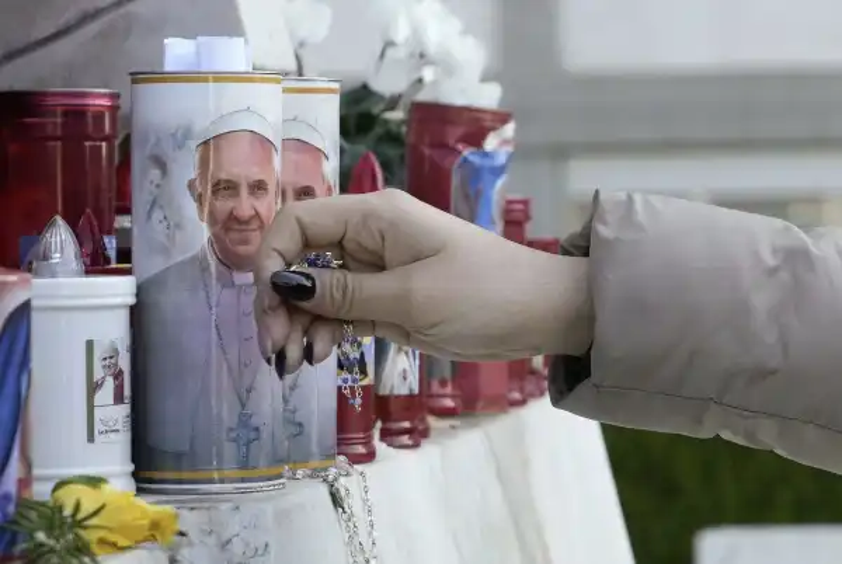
which is nearer, the yellow flower located at (117,517) or the spot at (222,9)
Format: JSON
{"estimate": "yellow flower located at (117,517)"}
For the spot at (590,348) and the spot at (375,135), whose distance to the camera is larger? Format: JSON
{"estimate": "spot at (375,135)"}
Estimate the distance that separates the spot at (590,348) and the spot at (222,9). (Unit: feet) No need to be exact. Format: JSON
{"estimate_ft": 1}
Depth of the spot at (292,425) from the viewer in feet? No need to be exact. Format: JSON
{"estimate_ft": 5}
